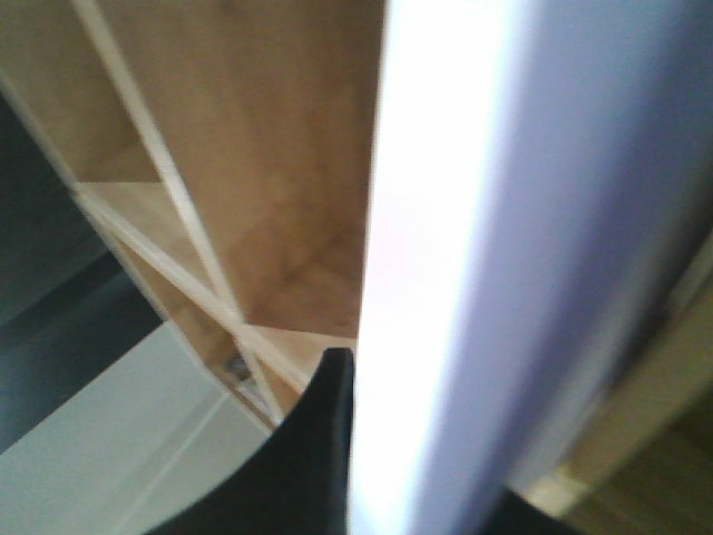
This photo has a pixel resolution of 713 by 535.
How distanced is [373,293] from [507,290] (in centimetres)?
2.6

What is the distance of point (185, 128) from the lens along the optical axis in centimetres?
39.2

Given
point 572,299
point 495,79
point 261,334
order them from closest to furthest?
point 495,79
point 572,299
point 261,334

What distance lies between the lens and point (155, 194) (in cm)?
69.9

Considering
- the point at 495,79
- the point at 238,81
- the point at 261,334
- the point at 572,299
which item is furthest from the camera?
the point at 261,334

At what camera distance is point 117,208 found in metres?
0.688

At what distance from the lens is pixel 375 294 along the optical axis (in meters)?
0.093

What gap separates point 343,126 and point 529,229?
50.9 centimetres

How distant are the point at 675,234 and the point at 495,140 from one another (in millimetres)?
57

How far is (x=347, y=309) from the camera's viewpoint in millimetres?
593

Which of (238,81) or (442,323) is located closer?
(442,323)

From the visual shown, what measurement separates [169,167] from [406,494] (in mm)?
350

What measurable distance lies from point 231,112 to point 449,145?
1.276ft

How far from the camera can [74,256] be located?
52.77 inches

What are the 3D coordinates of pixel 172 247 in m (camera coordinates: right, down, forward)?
(-0.213, 0.000, 0.640)

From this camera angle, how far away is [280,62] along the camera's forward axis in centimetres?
44.7

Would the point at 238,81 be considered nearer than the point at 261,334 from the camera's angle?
Yes

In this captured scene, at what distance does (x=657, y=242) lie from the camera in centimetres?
9.1

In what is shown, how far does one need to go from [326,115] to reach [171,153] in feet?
0.605

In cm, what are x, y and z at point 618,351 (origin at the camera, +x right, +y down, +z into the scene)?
(6.8, 2.7, 14.5)

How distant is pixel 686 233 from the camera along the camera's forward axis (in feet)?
0.357

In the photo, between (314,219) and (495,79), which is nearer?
(495,79)

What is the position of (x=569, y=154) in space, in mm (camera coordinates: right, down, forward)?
(24, -11, 62)
